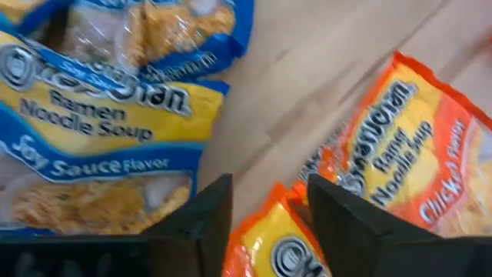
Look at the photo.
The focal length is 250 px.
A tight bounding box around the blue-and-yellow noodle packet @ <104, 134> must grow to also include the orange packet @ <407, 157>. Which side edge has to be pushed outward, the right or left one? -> right
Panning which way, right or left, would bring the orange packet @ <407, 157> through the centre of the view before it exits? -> right
